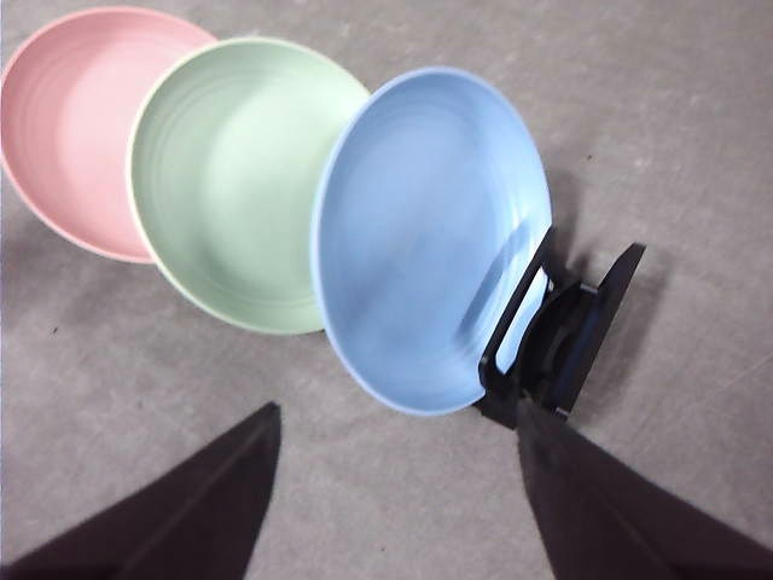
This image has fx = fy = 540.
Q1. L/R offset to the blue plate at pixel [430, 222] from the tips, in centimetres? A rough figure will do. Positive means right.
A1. 2

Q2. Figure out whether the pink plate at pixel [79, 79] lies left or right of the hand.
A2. left

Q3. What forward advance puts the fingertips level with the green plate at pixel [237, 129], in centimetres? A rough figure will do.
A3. 29

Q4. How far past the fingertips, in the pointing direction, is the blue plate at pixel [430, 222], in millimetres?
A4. 232

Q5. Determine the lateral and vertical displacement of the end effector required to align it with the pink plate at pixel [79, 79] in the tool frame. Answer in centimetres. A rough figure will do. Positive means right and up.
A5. -24, 7

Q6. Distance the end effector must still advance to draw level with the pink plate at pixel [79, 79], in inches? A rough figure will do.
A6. 14

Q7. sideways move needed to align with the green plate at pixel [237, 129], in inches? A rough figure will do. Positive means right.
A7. -4

